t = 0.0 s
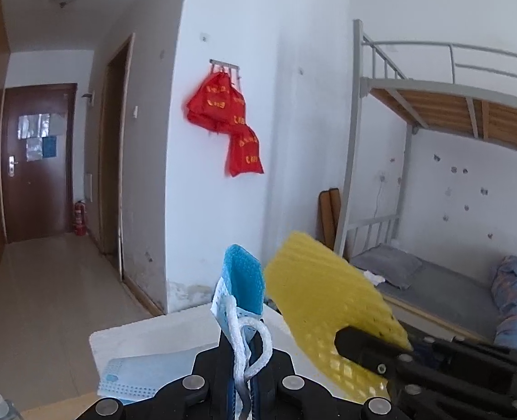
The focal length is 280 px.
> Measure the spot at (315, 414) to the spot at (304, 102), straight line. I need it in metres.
2.108 m.
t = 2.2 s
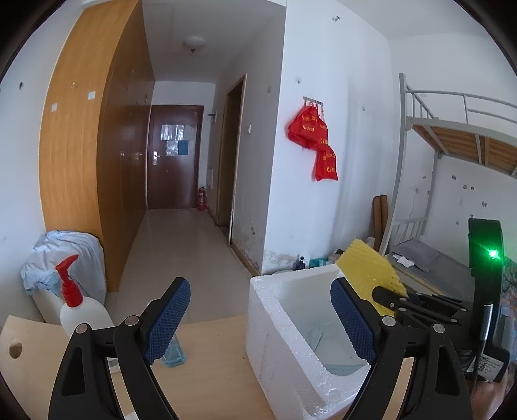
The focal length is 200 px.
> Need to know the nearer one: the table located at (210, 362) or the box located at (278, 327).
The box.
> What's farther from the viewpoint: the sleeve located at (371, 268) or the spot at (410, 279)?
The spot at (410, 279).
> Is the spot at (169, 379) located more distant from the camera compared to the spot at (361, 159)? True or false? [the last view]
False.
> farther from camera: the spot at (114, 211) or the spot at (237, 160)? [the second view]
The spot at (237, 160).
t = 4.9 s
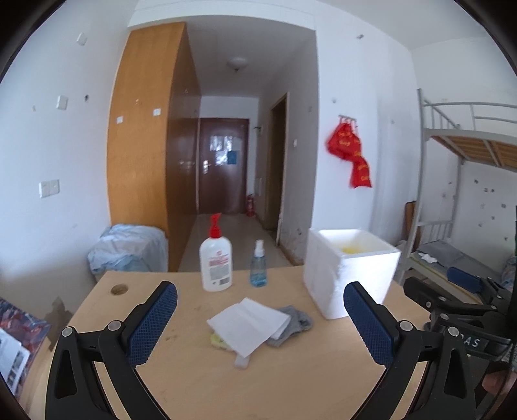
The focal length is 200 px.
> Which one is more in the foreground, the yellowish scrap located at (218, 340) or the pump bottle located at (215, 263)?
The yellowish scrap.
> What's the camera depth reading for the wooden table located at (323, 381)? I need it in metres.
0.241 m.
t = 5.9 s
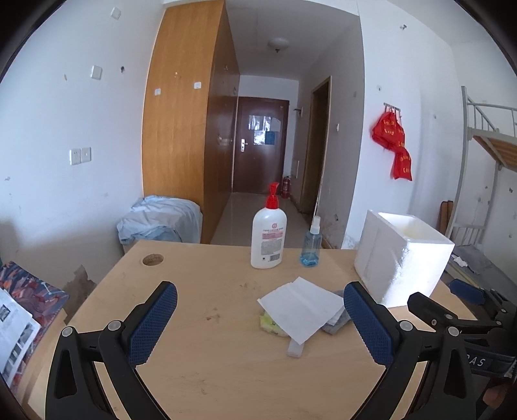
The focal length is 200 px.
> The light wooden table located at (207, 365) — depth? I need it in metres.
0.225 m.
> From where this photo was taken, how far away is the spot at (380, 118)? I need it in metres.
1.284 m.
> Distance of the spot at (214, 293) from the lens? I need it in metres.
0.374 m.
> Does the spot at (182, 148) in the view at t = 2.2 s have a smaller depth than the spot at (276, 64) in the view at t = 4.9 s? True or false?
False.
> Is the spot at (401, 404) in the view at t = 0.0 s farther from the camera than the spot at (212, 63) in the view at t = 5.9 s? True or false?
False.
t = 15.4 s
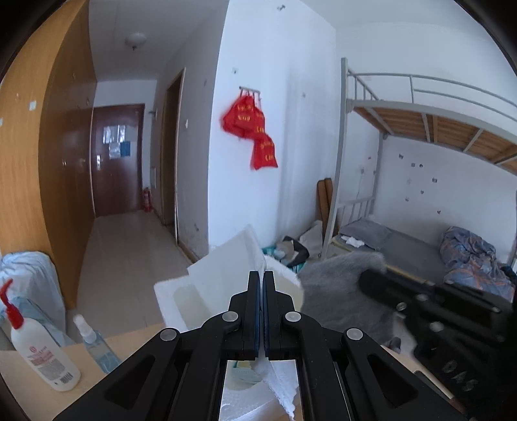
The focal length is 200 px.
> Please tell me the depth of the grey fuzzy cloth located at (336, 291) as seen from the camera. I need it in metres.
0.125 m.
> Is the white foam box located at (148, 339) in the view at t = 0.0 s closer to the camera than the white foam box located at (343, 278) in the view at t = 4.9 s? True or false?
True.
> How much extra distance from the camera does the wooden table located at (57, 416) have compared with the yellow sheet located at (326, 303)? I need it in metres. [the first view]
0.067 m.
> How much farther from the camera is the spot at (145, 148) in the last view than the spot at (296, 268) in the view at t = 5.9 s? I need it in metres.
2.565 m.
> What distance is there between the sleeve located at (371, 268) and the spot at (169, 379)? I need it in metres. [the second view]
0.325 m.
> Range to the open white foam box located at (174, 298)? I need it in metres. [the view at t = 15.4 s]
0.203 m.
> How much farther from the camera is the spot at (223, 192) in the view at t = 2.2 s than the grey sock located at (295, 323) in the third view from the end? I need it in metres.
2.335 m.
